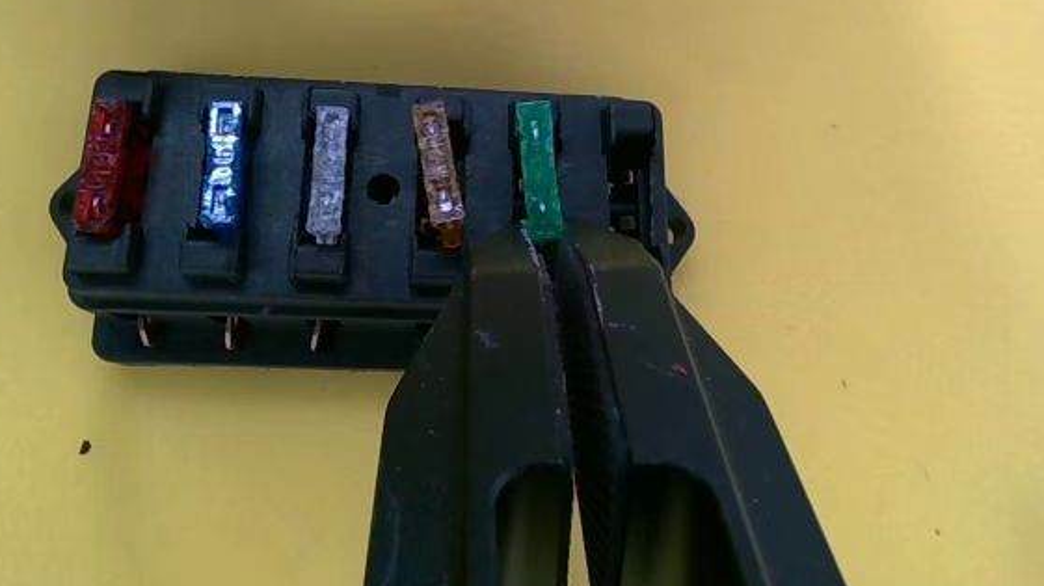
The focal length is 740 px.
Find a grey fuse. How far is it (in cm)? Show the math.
Pixel: (326, 192)
Edge pixels: (322, 244), (334, 107)
Span in pixels = sqrt((334 - 322)**2 + (244 - 107)**2) = 138 px
Physical span ~ 2.1 cm
Depth = focal length * physical span / span in pixels = 740 * 2.1 / 138 = 11.3 cm
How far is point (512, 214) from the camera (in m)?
0.11
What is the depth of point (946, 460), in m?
0.13
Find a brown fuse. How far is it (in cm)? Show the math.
Pixel: (430, 119)
Edge pixels: (428, 103), (452, 248)
Span in pixels = sqrt((452 - 428)**2 + (248 - 103)**2) = 147 px
Physical span ~ 2.2 cm
Depth = focal length * physical span / span in pixels = 740 * 2.2 / 147 = 11.1 cm
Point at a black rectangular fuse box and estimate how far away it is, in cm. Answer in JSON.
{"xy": [177, 294], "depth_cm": 10.8}
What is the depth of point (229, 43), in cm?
14.2
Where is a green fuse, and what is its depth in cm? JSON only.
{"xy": [535, 114], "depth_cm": 11.2}
